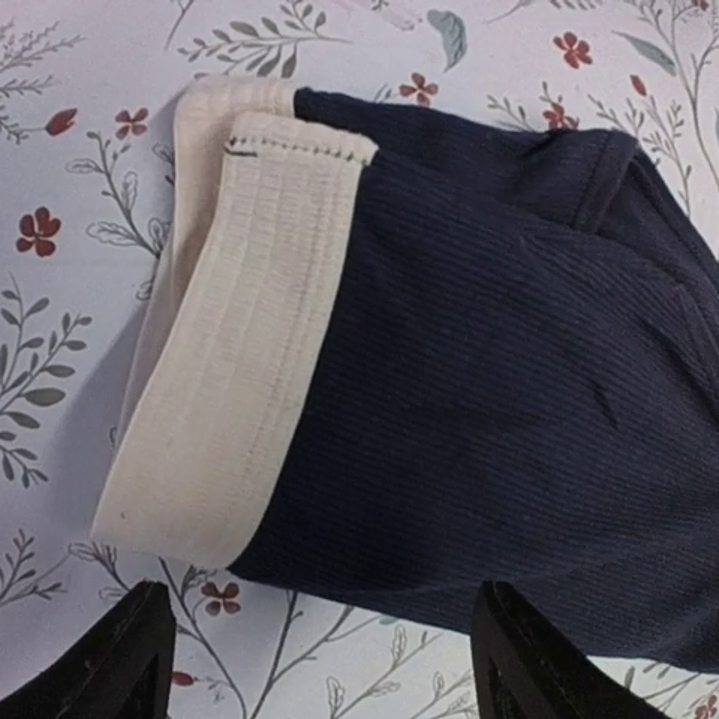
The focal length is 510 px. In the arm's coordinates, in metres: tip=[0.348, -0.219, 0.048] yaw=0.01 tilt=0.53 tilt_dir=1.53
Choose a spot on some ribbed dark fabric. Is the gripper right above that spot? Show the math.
Ribbed dark fabric: pixel (544, 400)
Where the gripper would land: (321, 572)
Gap right in the picture ≈ 0.054 m
Gap up in the picture ≈ 0.041 m
Picture right, in the arm's axes = (cos(yaw), sin(yaw)) = (cos(0.01), sin(0.01)) = (1.000, 0.010)
Picture up, in the arm's axes = (-sin(yaw), cos(yaw)) = (-0.010, 1.000)
Move = gap right * picture right + gap up * picture up = 0.054 * (1.000, 0.010) + 0.041 * (-0.010, 1.000) = (0.054, 0.042) m
Target = tip + move = (0.348, -0.219) + (0.054, 0.042) = (0.402, -0.177) m
Length of the move = sqrt(0.054^2 + 0.042^2) = 0.068 m
Lined up (within 0.02 m)? 0.068 >= 0.02, so no
